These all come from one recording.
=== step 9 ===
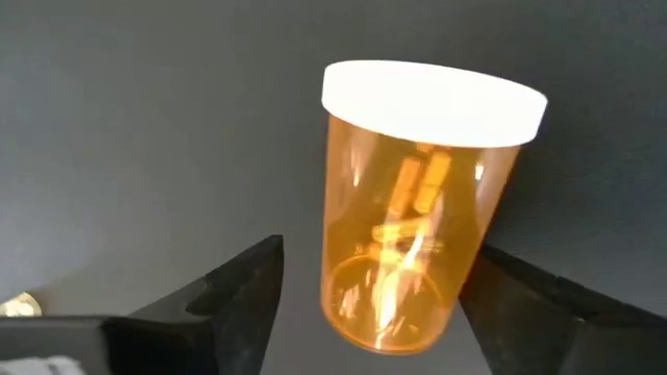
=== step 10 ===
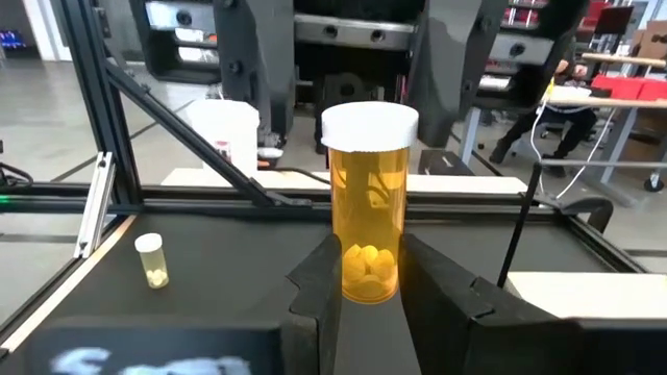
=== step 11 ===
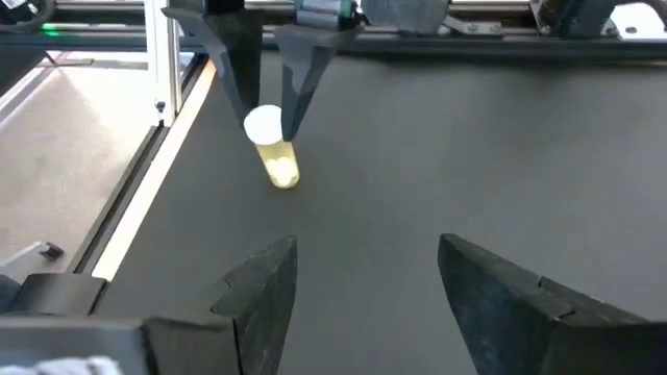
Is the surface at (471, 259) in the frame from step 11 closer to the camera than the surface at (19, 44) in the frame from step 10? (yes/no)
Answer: yes
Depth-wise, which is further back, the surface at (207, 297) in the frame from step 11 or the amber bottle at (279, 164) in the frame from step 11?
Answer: amber bottle at (279, 164) in the frame from step 11
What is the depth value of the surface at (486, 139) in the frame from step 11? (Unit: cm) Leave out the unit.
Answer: 27.0
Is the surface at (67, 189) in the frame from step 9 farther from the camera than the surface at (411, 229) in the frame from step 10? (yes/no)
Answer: no
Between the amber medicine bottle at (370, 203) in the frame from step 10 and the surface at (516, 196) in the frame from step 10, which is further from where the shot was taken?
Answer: surface at (516, 196) in the frame from step 10
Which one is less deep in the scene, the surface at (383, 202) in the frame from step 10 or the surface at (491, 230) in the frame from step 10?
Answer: surface at (383, 202) in the frame from step 10
